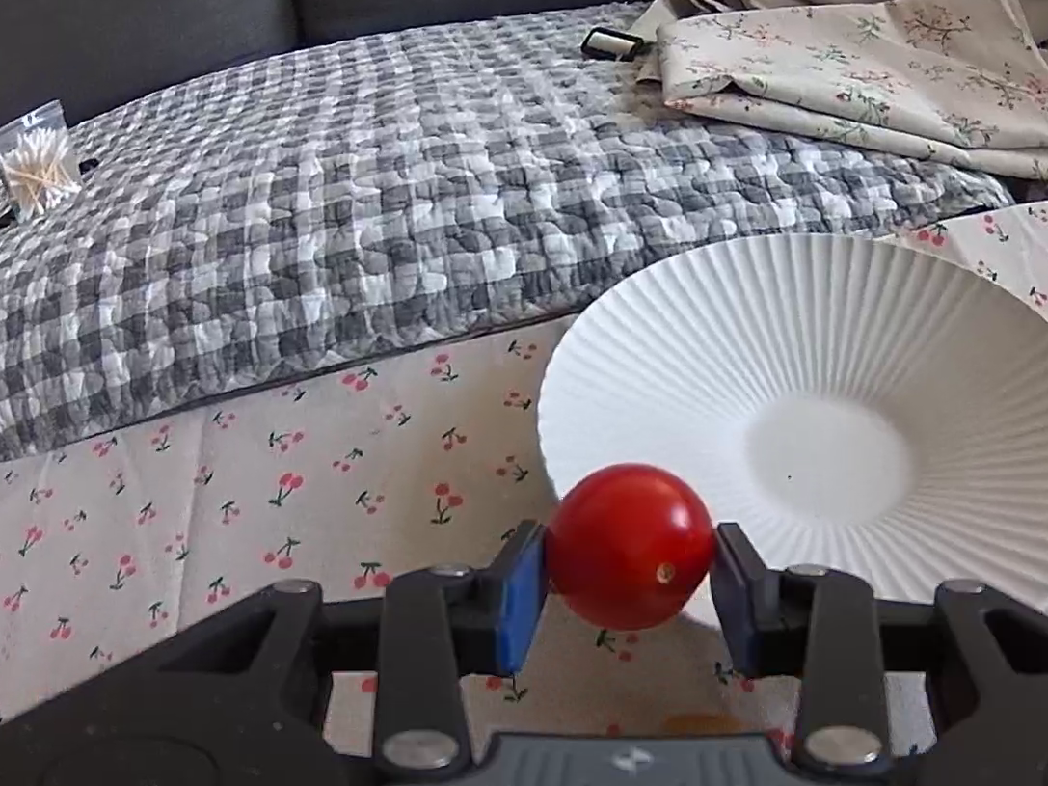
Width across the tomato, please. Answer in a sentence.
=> I'd say 1.3 inches.
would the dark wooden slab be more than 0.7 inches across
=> This image doesn't seem to have a dark wooden slab in it.
